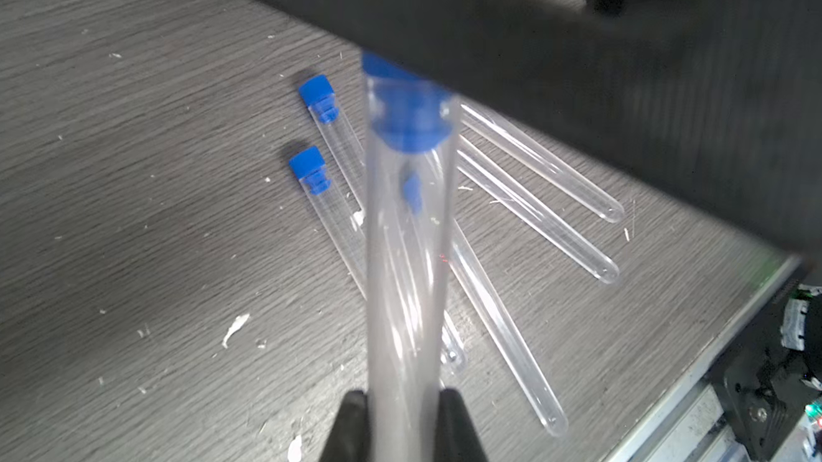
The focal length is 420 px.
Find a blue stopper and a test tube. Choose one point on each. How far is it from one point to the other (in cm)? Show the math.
Blue stopper: at (315, 91), depth: about 20.7 cm
Test tube: at (555, 168), depth: about 26.2 cm
Gap in the image plane: about 14.5 cm
Depth gap = 26.2 - 20.7 = 5.5 cm
Distance = sqrt(gap in the image plane^2 + depth gap^2) = sqrt(14.5^2 + 5.5^2) = 15.5 cm
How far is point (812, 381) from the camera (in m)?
0.30
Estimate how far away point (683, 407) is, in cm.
27.7
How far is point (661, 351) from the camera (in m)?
0.28
